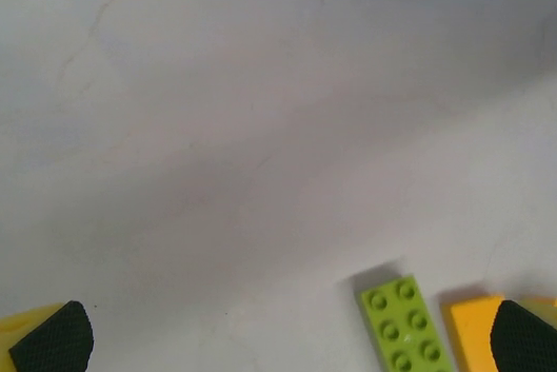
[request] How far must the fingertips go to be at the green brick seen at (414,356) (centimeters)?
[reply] 14.8
